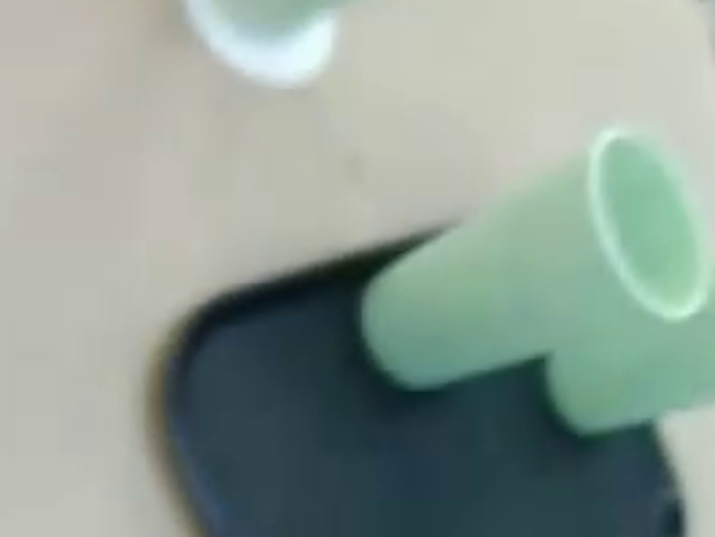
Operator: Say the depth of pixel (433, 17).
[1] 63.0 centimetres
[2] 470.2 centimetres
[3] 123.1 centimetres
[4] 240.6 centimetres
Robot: [1]
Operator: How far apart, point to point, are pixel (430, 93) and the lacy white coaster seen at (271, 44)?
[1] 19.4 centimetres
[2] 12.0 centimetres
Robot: [2]
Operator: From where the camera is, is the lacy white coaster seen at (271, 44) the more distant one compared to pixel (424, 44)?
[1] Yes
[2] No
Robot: [2]
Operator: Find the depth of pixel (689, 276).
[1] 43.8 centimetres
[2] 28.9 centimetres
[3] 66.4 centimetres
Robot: [1]
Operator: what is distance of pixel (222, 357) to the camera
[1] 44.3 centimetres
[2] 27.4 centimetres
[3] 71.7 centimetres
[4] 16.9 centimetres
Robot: [1]
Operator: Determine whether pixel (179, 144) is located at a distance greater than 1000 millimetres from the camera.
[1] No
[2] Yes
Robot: [1]
